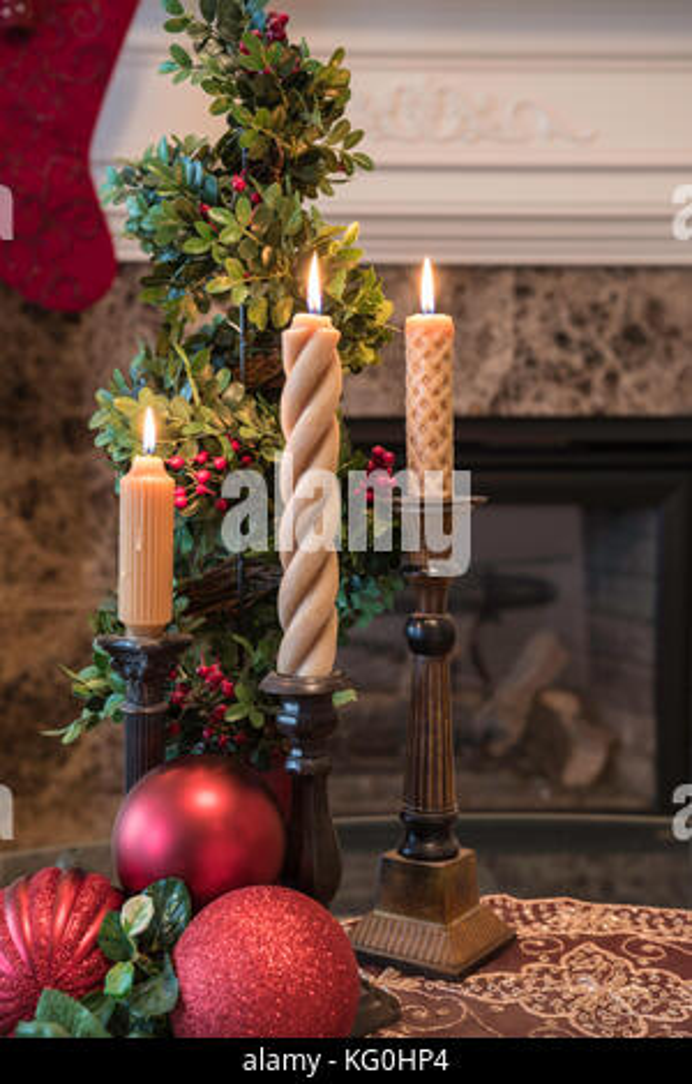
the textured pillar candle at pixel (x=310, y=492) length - 246 mm
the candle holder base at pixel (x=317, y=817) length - 217 mm
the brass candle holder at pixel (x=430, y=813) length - 302 mm
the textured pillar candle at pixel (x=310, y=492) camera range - 969 mm
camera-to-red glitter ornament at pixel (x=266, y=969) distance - 877 mm
